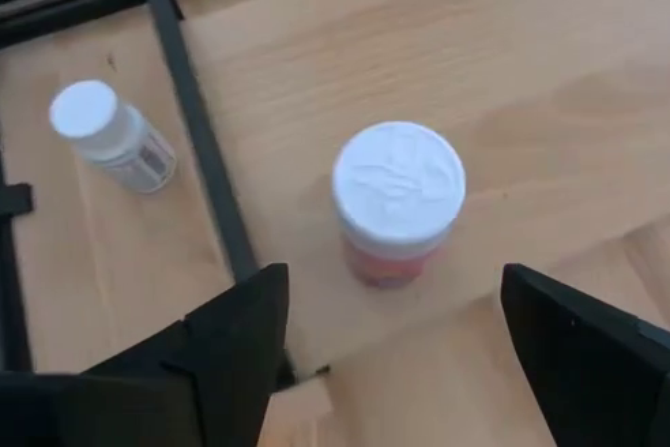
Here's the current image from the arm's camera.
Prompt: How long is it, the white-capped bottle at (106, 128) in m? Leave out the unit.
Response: 0.102

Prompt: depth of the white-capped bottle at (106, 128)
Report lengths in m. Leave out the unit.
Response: 0.288

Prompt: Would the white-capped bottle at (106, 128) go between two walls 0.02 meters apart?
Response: No.

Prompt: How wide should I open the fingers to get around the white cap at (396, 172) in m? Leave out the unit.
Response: 0.038

